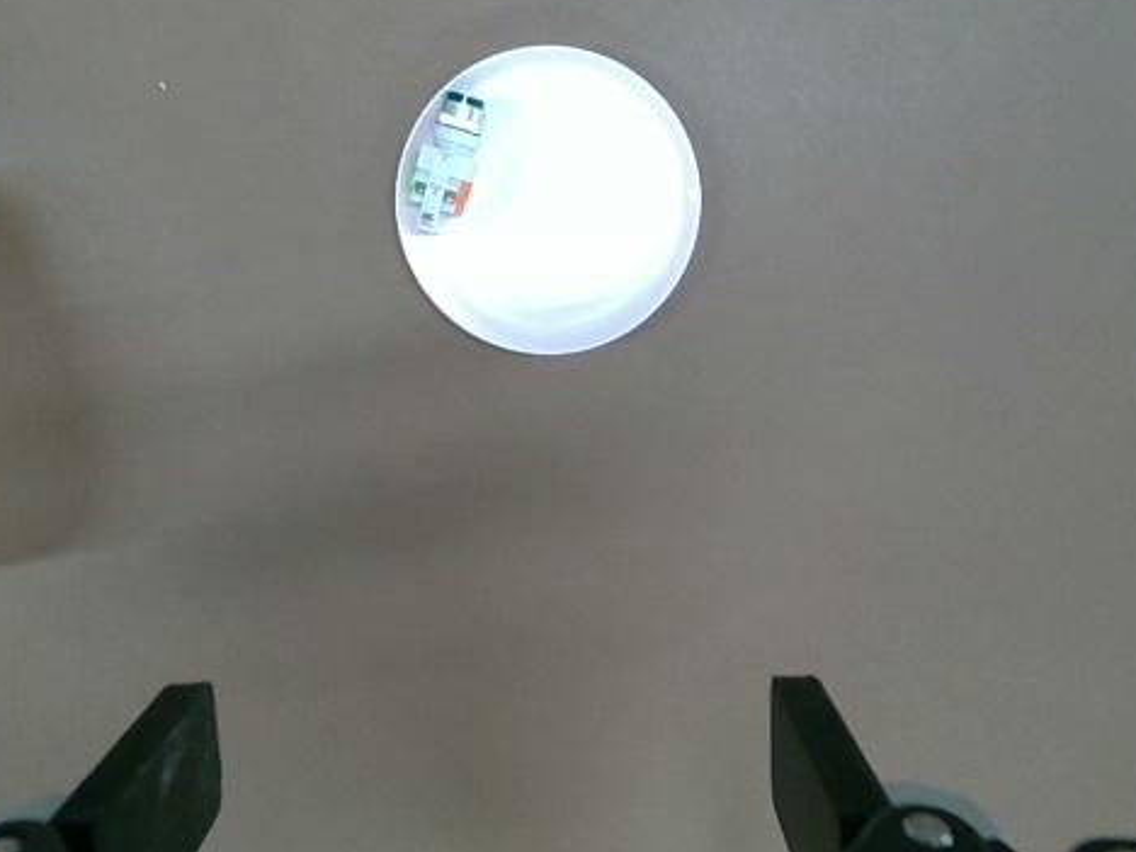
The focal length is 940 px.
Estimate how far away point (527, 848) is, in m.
0.660
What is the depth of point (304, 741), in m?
0.652
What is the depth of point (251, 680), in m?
0.646
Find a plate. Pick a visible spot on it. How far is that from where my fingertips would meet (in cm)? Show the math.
Where the fingertips would meet: at (495, 697), depth ≈ 16.4 cm
Plate: at (569, 241), depth ≈ 58.5 cm
Ahead = object depth - fingertip depth = 58.5 - 16.4 = 42.1 cm
Right of the fingertips ≈ 1.8 cm
Down from the fingertips ≈ -13.1 cm
Straight-line distance = √(ahead² + right² + down²) = √(42.1² + 1.8² + (-13.1)²) = 44.1 cm
